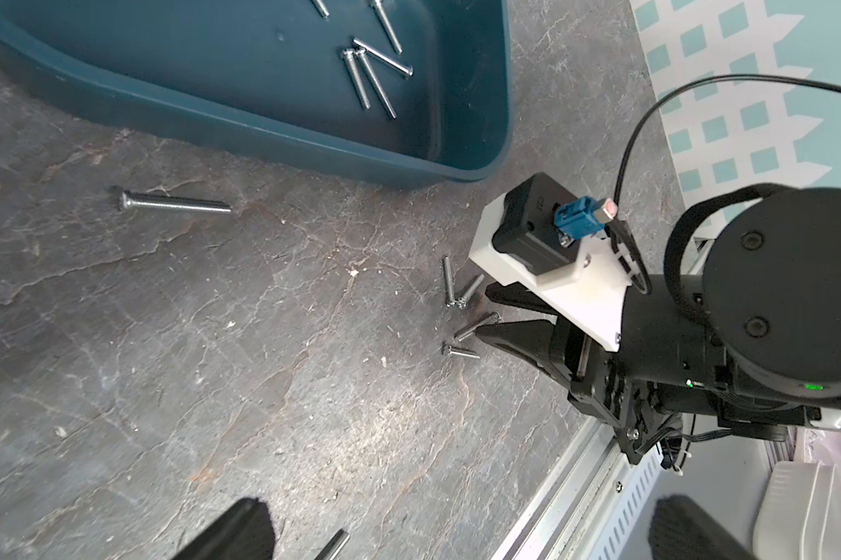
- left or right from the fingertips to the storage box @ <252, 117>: Left.
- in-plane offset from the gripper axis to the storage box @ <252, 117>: 76 mm to the left and 70 mm up.
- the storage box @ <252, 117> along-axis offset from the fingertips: 104 mm.
